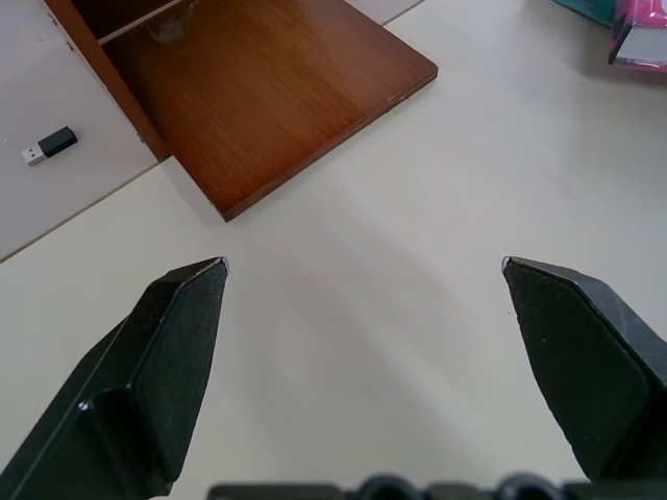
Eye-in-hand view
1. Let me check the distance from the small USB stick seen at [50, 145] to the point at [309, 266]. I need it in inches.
8.4 in.
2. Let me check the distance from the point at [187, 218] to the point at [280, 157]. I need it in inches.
2.7 in.
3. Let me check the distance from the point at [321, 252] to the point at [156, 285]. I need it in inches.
6.1 in.
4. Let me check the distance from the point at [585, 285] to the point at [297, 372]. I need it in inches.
5.9 in.
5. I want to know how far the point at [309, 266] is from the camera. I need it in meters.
0.227 m.
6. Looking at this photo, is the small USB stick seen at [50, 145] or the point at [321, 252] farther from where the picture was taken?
The small USB stick seen at [50, 145].
